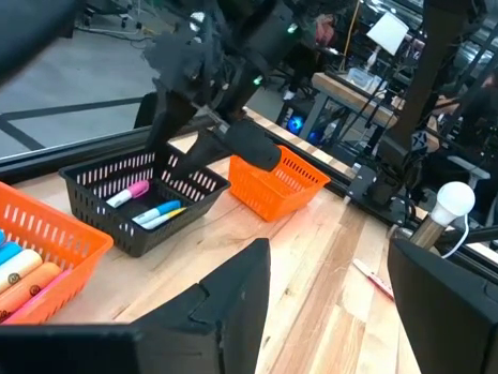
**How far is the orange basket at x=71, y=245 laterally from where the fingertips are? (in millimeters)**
About 200 mm to the left.

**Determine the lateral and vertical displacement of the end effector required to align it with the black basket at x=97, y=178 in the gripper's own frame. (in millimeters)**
It's 229 mm to the left and 53 mm down.

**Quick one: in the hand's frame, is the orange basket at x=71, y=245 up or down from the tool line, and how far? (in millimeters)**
It's 80 mm down in the gripper's frame.

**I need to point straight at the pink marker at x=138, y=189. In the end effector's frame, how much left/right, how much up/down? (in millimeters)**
To line the gripper up with the pink marker at x=138, y=189 in its own frame, it should move 209 mm to the left and 80 mm down.

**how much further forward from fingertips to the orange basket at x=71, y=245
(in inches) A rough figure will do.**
Close to 6 in.

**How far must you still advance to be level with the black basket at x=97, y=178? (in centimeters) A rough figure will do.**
About 26 cm, forward only.

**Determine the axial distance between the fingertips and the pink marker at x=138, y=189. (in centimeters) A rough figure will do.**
30 cm more.

